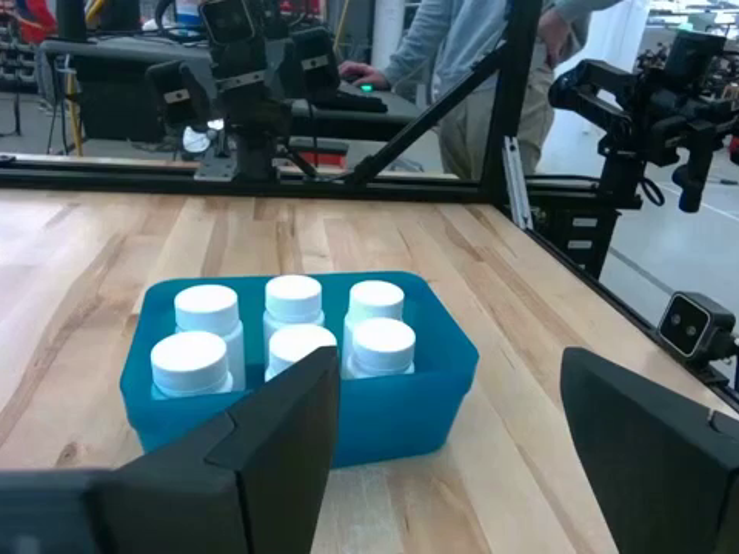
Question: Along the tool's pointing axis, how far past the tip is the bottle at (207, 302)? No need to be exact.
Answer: 19 centimetres more.

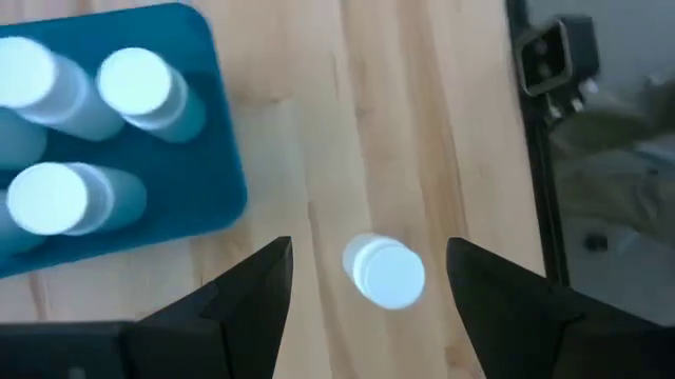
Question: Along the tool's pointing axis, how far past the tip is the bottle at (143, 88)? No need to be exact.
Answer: 9 centimetres more.

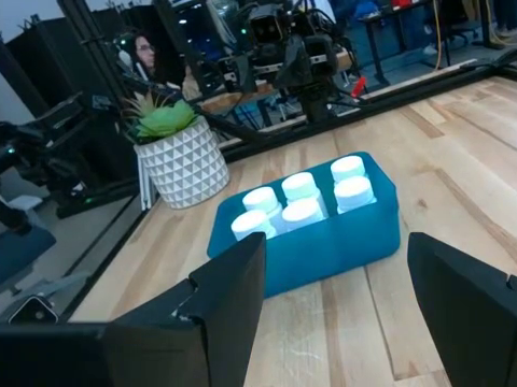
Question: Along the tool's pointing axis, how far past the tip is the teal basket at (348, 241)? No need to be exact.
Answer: 18 centimetres more.

